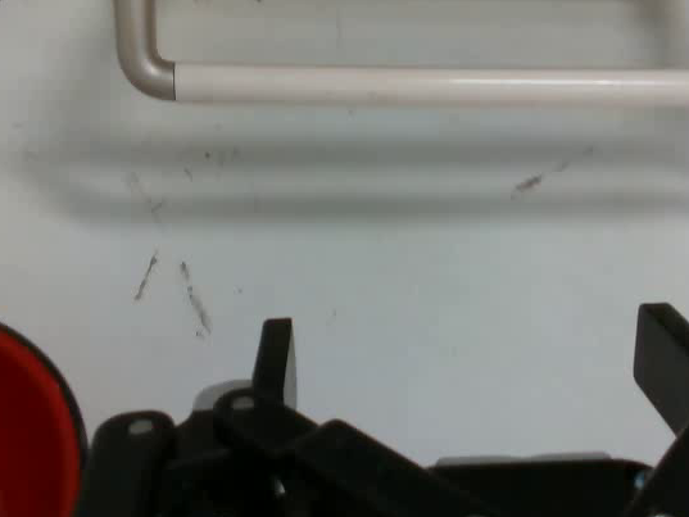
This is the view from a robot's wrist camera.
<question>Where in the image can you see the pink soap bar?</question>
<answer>No pink soap bar visible.</answer>
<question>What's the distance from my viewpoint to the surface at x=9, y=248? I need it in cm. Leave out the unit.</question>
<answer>37.8</answer>
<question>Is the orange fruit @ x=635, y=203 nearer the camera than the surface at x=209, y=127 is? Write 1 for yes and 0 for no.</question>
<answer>No orange fruit in this image.</answer>
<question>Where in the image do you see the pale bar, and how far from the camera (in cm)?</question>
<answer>x=439, y=85, 30.9 cm</answer>
